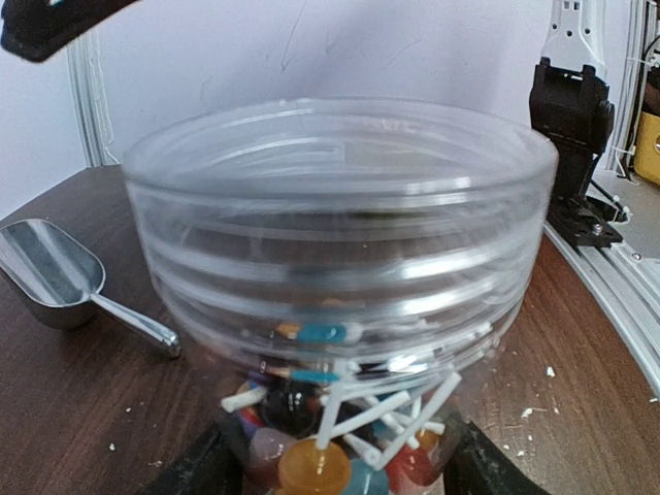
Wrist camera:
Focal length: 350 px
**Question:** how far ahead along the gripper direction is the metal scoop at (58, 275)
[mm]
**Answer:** 97

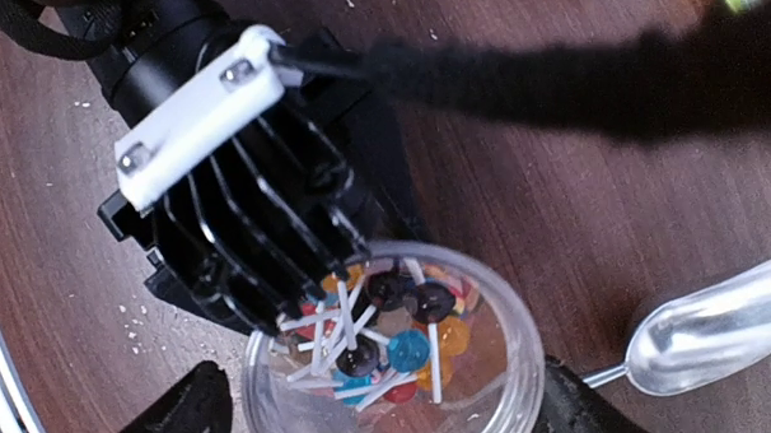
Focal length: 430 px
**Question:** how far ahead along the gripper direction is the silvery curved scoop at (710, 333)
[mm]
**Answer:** 51

